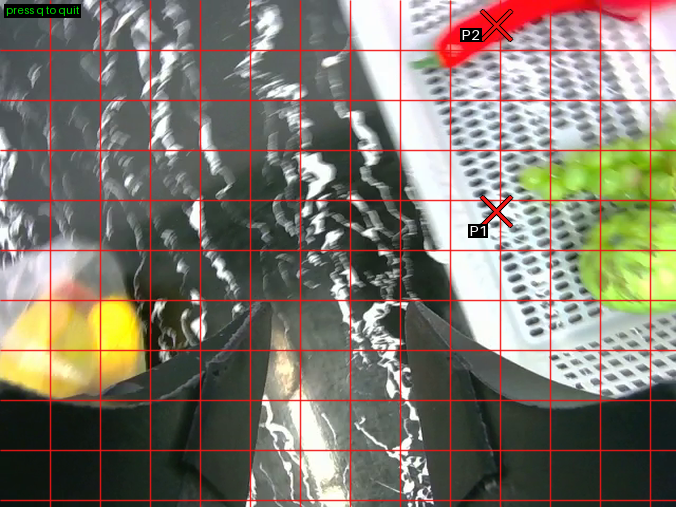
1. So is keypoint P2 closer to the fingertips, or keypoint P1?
Keypoint P1.
